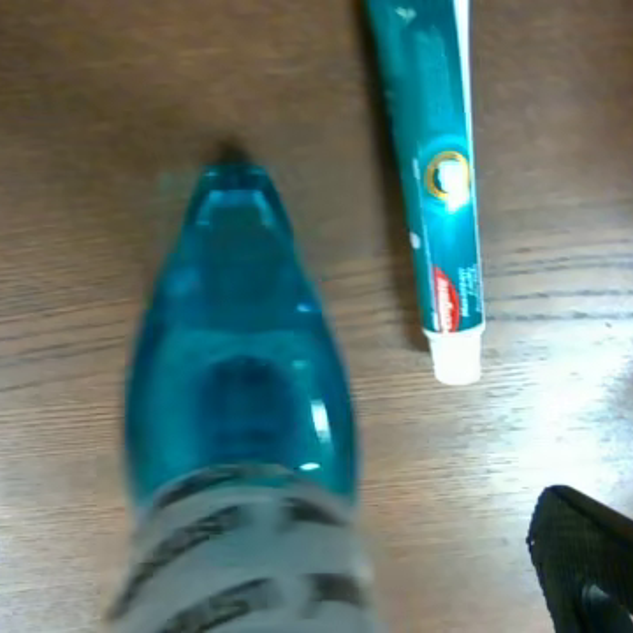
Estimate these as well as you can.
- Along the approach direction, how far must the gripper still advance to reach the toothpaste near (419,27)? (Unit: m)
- Something like 0.126 meters.
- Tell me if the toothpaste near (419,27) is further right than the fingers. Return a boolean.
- true
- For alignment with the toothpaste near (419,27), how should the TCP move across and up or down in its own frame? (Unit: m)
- Go 0.047 meters right and 0.076 meters up.
